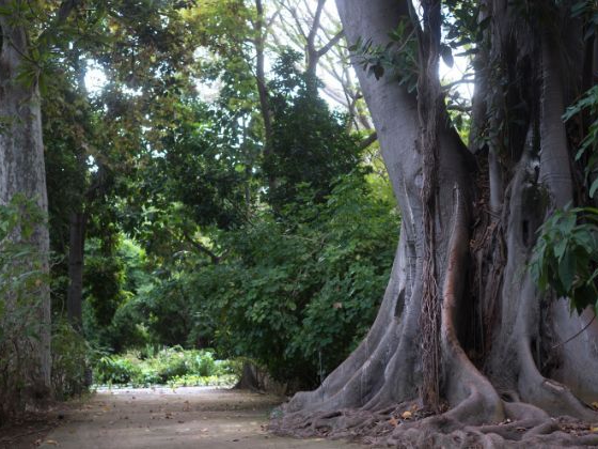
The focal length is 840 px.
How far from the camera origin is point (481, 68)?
32.3ft

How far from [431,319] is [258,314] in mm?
5384

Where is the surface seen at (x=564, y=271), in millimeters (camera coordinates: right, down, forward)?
(1519, 266, 4776)

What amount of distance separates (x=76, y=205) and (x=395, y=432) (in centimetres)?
1342

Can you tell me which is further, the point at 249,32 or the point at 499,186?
the point at 249,32

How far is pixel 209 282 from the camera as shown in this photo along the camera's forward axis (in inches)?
608

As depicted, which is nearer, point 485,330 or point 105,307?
point 485,330

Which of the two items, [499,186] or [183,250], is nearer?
[499,186]

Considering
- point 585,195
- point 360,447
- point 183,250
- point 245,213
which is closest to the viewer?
point 360,447

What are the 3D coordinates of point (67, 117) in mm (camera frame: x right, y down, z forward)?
(-5170, -2402, 18980)

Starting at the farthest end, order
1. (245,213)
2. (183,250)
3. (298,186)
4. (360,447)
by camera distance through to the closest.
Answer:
1. (183,250)
2. (245,213)
3. (298,186)
4. (360,447)

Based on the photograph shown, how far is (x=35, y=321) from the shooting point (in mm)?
10202

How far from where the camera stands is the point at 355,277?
12.8 meters

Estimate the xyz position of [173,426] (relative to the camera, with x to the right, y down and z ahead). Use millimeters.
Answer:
(-1532, 2460, 10328)

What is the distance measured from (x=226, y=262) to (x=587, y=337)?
958cm

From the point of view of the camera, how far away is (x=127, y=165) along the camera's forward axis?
67.6 ft

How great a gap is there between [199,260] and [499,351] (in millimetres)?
17367

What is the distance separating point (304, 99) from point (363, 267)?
7930mm

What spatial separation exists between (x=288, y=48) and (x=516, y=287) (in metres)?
13.0

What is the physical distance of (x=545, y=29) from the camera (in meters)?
9.31

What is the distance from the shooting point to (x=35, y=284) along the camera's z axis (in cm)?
1004

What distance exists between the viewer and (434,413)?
331 inches

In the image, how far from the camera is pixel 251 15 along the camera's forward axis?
2289 centimetres
